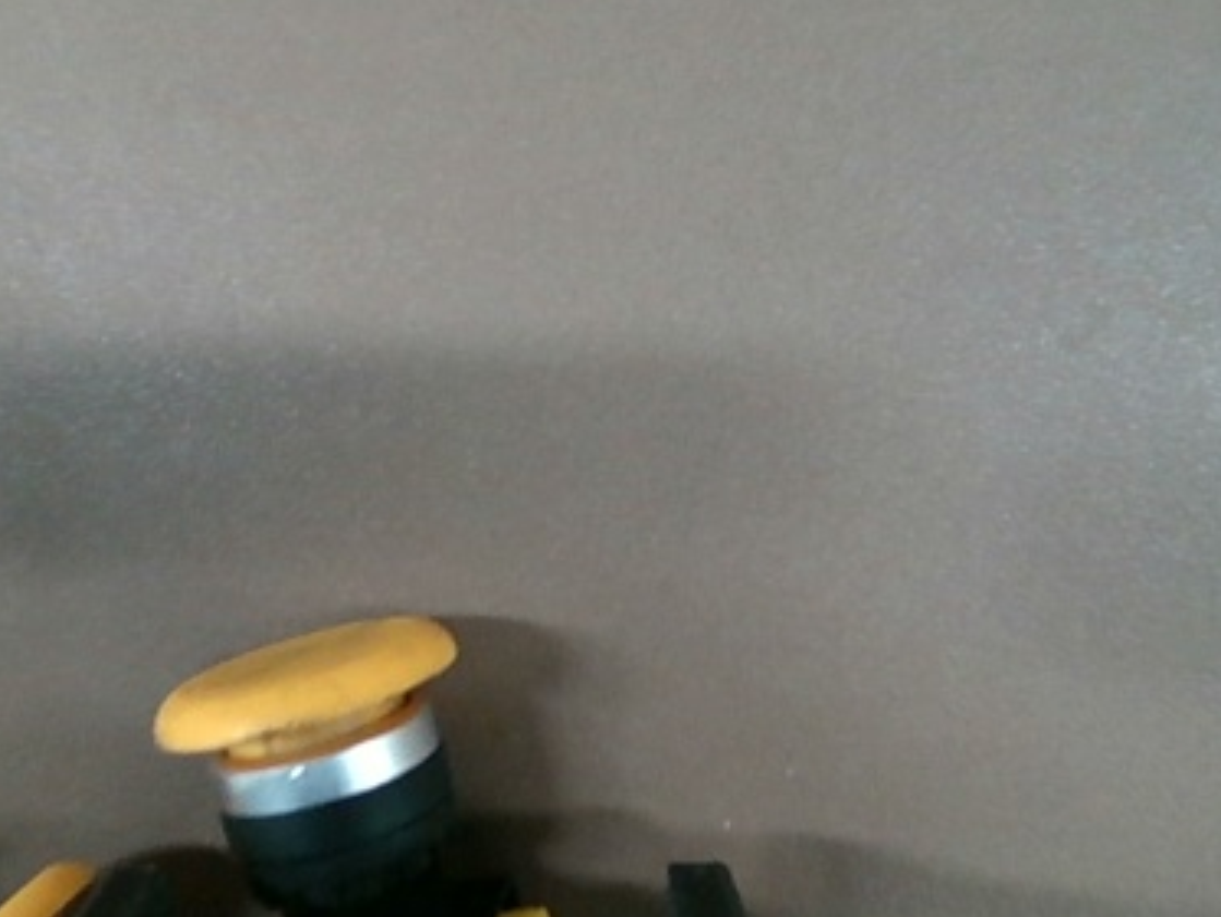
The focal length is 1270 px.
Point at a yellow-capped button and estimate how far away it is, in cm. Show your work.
Location: (315, 686)
Edge pixels: (155, 735), (457, 649)
Size in pixels = sqrt((457 - 155)^2 + (735 - 649)^2) = 314 px
Physical size ≈ 3.8 cm
Distance from the camera = focal length * physical size / size in pixels = 1270 * 3.8 / 314 = 15.4 cm
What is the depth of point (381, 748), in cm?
15.3
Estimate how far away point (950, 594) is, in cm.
16.2
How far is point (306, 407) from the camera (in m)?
0.180
